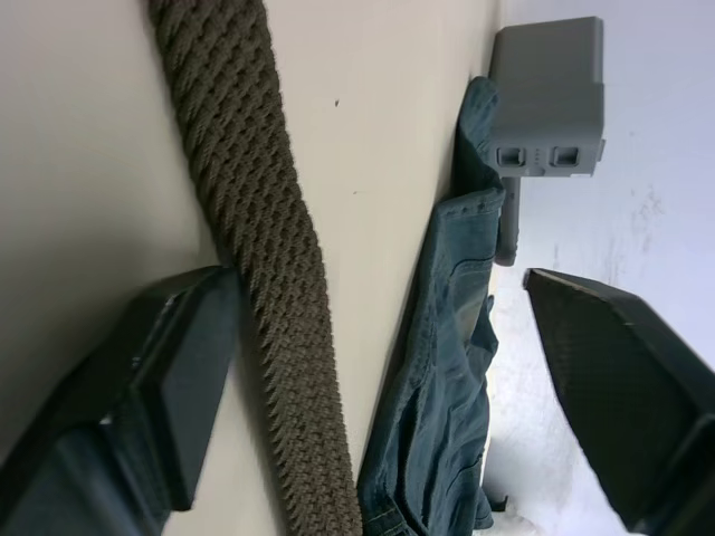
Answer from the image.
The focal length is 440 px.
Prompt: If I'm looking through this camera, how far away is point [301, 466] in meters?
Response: 0.125

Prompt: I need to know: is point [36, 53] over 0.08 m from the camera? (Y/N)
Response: N

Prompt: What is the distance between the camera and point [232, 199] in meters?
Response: 0.086

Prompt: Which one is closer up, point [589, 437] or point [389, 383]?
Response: point [589, 437]

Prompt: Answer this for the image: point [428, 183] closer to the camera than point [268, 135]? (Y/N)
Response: N

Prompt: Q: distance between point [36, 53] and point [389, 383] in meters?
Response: 0.204

